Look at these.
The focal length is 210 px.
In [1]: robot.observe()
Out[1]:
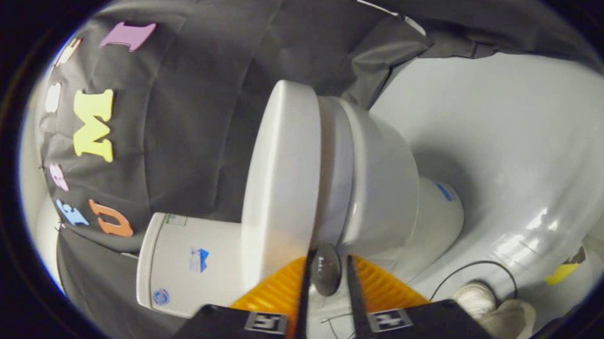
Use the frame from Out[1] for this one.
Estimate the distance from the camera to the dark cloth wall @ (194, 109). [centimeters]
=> 80.1
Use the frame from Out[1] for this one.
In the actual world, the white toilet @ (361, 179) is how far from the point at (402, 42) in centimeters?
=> 91.3
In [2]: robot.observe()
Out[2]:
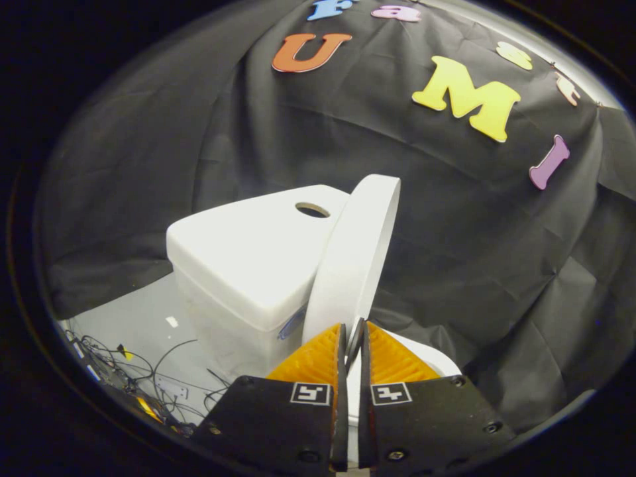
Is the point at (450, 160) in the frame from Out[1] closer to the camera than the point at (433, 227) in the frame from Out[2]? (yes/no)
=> yes
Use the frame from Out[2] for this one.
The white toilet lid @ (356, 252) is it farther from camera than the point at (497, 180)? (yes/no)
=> no
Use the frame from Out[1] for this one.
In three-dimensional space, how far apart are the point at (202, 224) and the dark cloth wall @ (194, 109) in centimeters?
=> 57.7
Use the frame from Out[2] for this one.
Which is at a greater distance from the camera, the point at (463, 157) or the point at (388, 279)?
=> point at (388, 279)
